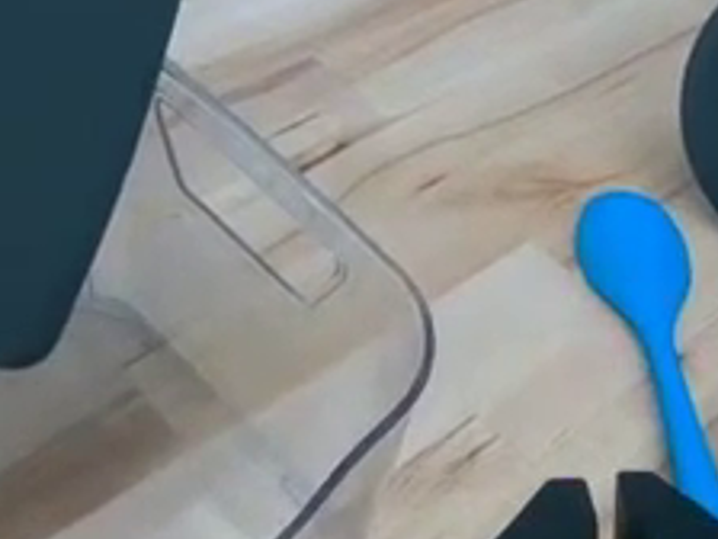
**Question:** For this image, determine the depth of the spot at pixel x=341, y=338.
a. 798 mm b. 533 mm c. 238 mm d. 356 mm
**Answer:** d.

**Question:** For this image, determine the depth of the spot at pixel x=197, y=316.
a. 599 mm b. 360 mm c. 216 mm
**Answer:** b.

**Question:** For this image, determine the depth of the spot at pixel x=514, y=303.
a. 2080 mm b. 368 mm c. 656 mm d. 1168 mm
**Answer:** b.

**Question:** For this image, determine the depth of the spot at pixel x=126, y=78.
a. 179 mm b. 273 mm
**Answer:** b.

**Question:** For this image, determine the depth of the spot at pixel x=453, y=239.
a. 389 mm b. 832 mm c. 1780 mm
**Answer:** a.

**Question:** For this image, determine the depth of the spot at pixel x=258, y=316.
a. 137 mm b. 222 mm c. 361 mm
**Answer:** c.

